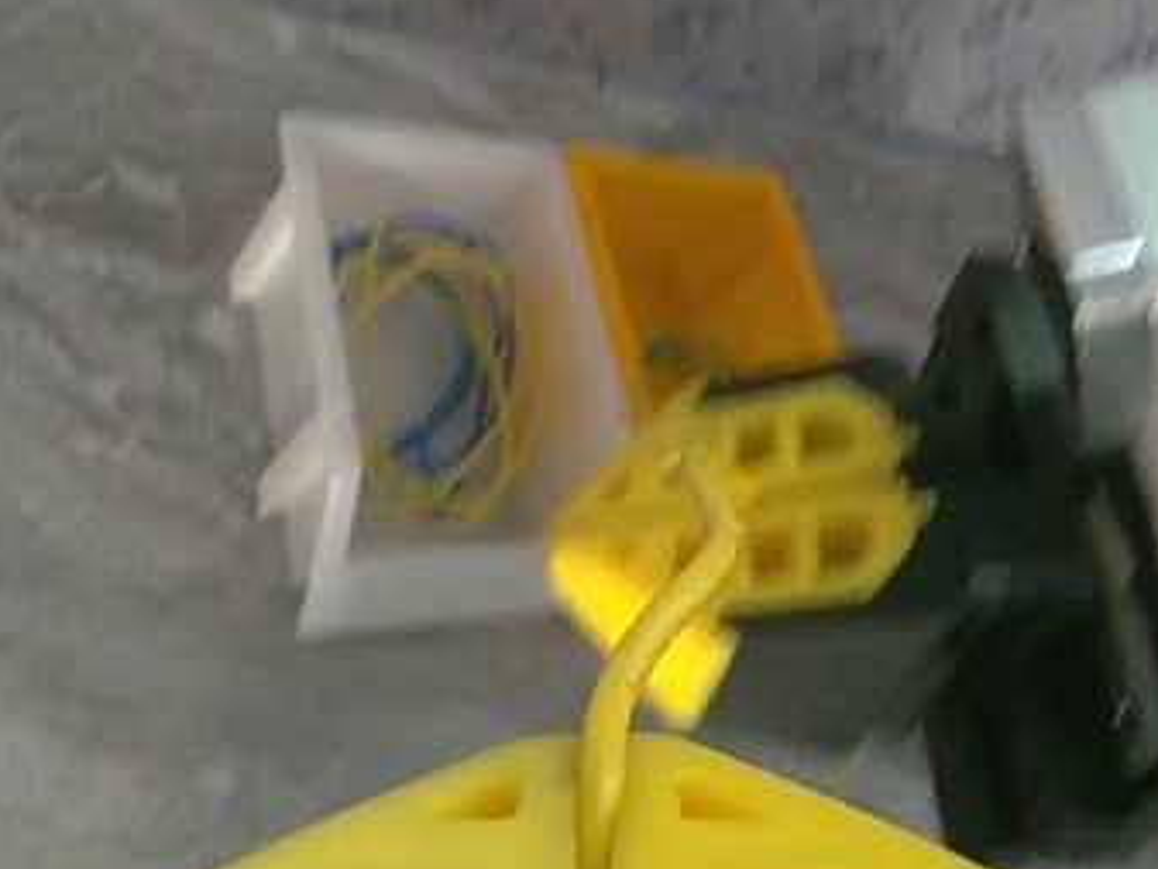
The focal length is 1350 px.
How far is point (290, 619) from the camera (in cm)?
49.0
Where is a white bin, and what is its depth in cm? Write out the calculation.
Position in the image: (355, 173)
Edge pixels: (399, 124), (463, 618)
Size in pixels = sqrt((463 - 399)^2 + (618 - 124)^2) = 498 px
Actual size ≈ 18.8 cm
Distance = focal length * actual size / size in pixels = 1350 * 18.8 / 498 = 51.0 cm
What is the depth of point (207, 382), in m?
0.52
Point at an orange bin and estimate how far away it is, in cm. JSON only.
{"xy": [699, 252], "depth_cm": 63.8}
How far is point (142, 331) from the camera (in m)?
0.52
